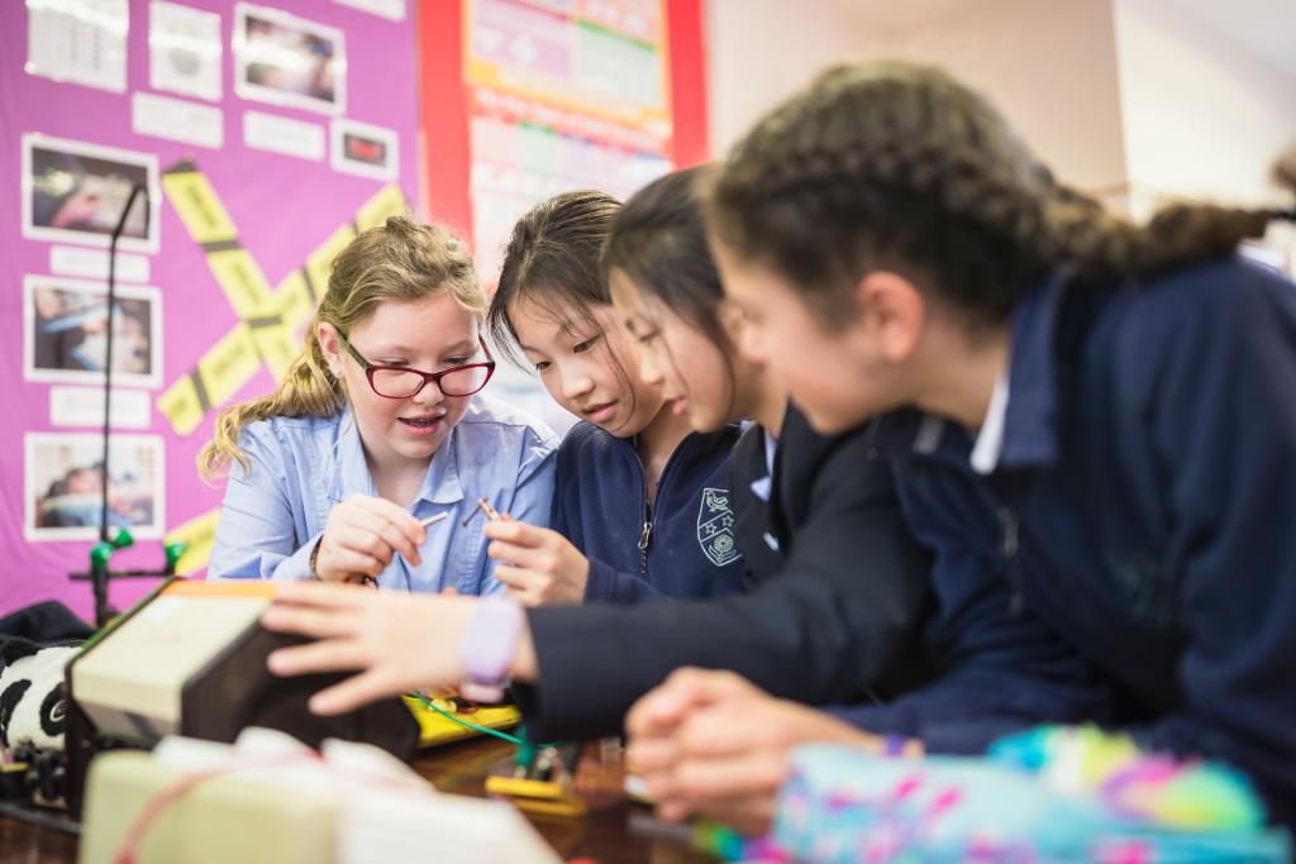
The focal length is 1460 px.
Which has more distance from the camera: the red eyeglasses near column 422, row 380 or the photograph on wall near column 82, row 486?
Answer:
The photograph on wall.
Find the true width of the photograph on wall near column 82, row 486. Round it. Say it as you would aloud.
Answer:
Eighteen centimetres.
